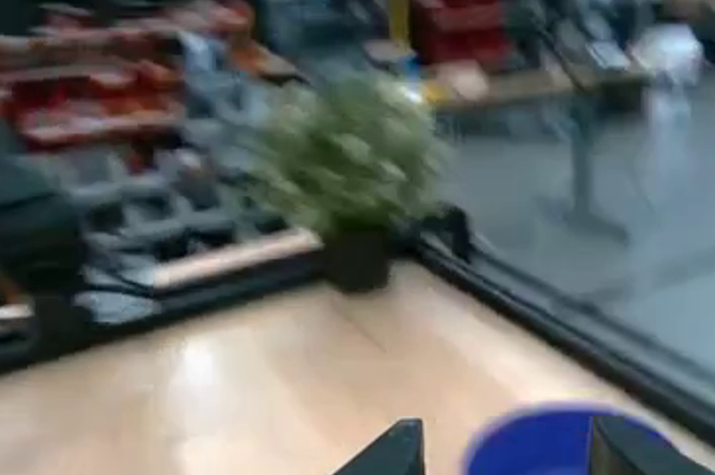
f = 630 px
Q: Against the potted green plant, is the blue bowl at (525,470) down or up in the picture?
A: Down
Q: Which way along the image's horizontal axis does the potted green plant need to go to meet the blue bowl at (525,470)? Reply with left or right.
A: Right
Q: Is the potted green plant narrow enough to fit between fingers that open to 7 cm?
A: No
